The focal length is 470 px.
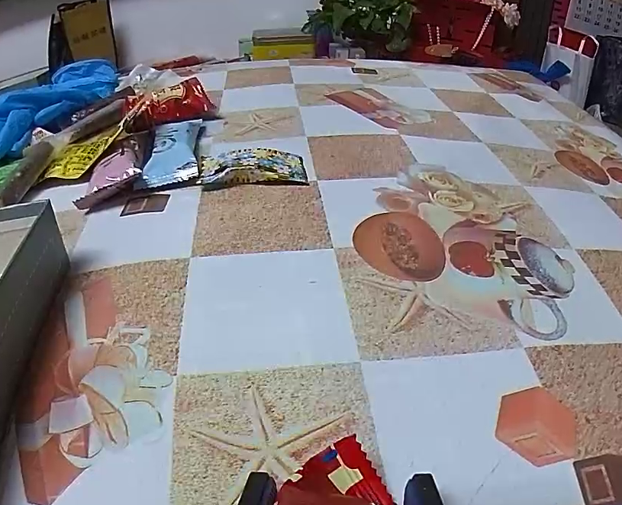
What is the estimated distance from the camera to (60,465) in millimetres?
119

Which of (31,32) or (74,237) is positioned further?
(31,32)

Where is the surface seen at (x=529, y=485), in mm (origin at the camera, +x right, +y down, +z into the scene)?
(65, 66, 115)

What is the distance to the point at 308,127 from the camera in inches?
12.70

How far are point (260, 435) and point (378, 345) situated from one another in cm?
5.4

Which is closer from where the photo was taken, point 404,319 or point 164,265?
point 404,319

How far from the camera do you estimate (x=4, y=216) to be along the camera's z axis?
18.3cm

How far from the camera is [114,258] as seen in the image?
20.2 centimetres

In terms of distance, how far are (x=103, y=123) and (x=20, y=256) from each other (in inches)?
8.87

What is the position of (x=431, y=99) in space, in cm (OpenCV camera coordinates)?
(10.2, -14.0, 39.3)

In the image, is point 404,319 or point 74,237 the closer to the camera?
point 404,319

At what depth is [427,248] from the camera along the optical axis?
0.683 ft

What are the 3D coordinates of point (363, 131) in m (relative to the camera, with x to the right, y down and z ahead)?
(0.035, -0.085, 0.317)

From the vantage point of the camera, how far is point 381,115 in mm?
348

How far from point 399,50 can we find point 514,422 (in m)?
1.31

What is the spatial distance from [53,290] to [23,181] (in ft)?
0.40

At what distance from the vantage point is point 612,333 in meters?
0.17

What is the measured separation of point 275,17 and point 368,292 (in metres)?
1.51

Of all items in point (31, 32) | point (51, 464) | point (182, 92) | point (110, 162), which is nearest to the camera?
point (51, 464)

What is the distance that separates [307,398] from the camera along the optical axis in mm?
142

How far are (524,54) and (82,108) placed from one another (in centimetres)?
150.1

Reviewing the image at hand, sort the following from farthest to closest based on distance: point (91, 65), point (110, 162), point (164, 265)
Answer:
point (91, 65) → point (110, 162) → point (164, 265)

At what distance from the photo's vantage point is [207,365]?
15.2cm
